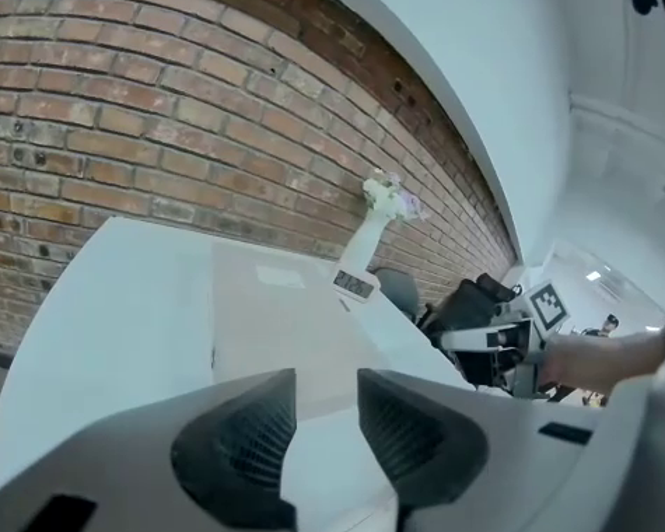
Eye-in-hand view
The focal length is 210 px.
1. Give me the range from the camera to pixel [322, 224]. Answer in millimetres.
696
2. How far apart, point to point, are pixel [186, 234] and pixel [406, 293]? Answer in millimetres.
966
3. Please estimate how far pixel [210, 129] lies from pixel [510, 367]. Answer in millimetres.
724
